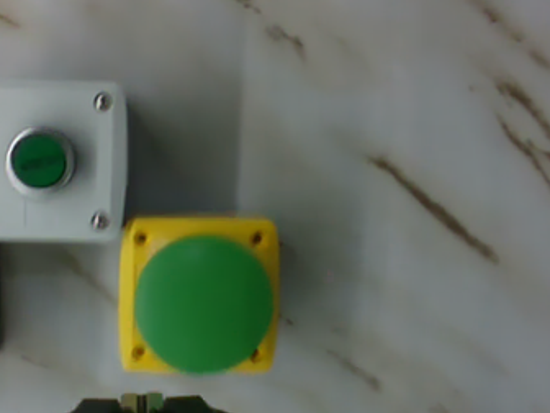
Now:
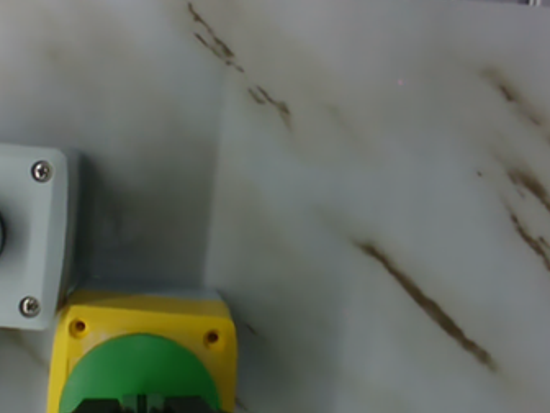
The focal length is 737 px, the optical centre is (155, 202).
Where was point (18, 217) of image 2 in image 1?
[86, 142]
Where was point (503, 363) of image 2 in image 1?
[504, 253]
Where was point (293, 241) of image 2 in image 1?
[314, 161]
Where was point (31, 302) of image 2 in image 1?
[102, 216]
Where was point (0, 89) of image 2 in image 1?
[46, 44]
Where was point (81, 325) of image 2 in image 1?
[142, 237]
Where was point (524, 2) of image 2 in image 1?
out of view
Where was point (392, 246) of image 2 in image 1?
[400, 158]
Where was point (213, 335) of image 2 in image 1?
[257, 236]
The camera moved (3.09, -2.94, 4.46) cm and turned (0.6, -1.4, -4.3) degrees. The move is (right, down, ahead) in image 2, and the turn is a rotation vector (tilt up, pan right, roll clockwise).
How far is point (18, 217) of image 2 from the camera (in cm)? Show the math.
Same point in image 1: (86, 142)
Lens distortion: small
Without the rotation = (86, 142) rotated by (-0.6, 1.4, 4.3) degrees = (109, 146)
Disparity in x = 109 - 18 = 91 px
Pixels from centre = 109 - 155 = -46 px
Depth = (focal length * move right - pixels from centre * move ahead) / disparity = (737 * 3.09 - (-46) * 4.46) / 91 = (2277.33 - (-205.16)) / 91 = 2482.49 / 91 = 27.3 cm
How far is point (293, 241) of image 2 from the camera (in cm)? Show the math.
Same point in image 1: (314, 161)
Lens distortion: small
Without the rotation = (314, 161) rotated by (-0.6, 1.4, 4.3) degrees = (335, 181)
Disparity in y = 181 - 241 = -60 px
Pixels from centre = 181 - 202 = -21 px
Depth = (focal length * move down - pixels from centre * move ahead) / disparity = (737 * (-2.94) - (-21) * 4.46) / (-60) = (-2166.78 - (-93.66)) / (-60) = -2073.12 / (-60) = 34.6 cm
